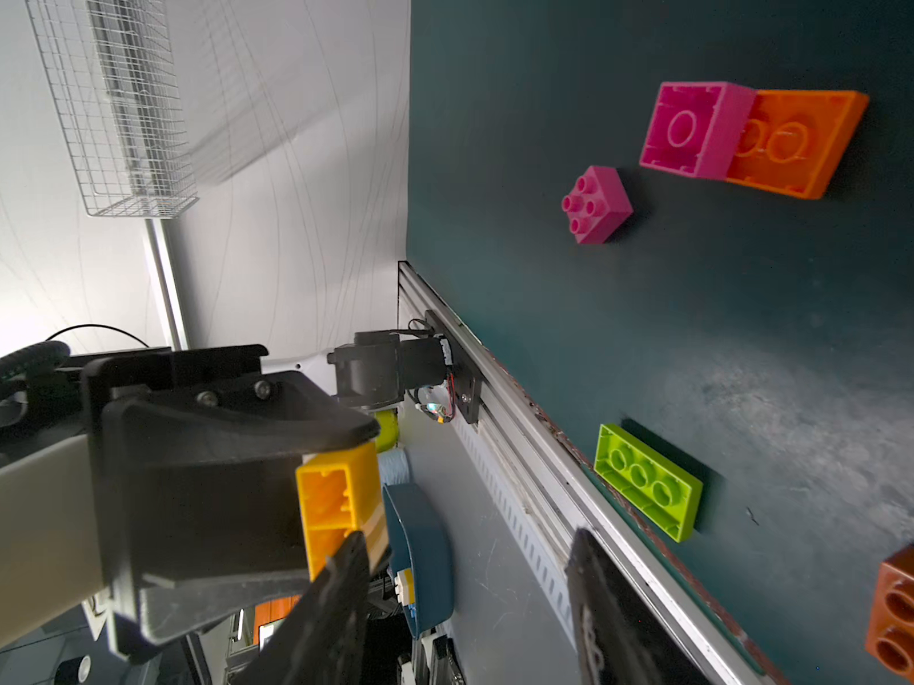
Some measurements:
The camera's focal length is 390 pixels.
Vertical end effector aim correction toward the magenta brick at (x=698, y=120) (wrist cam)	Up.
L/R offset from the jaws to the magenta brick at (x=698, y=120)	9.6 cm to the right.
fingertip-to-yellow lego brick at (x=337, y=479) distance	3.9 cm.
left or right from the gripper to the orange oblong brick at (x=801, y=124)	Right.
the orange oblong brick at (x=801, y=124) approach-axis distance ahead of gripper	9.6 cm.
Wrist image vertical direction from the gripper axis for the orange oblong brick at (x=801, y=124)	Up.
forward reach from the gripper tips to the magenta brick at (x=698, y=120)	11.7 cm.
